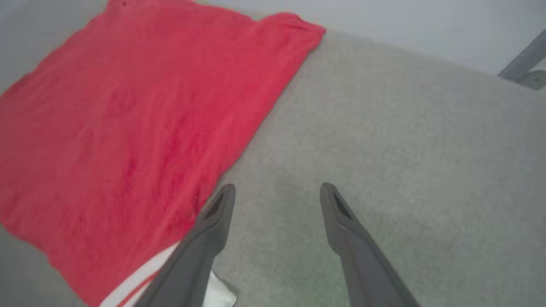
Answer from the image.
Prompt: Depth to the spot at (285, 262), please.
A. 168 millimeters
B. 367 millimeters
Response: A.

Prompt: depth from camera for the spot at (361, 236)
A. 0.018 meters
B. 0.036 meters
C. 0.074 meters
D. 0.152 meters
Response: C.

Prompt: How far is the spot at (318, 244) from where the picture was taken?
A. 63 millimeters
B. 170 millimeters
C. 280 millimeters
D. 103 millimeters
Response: B.

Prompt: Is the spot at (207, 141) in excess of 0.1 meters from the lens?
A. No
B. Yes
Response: B.

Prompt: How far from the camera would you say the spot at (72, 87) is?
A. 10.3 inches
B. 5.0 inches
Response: A.

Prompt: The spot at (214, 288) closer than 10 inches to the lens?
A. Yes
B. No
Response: A.

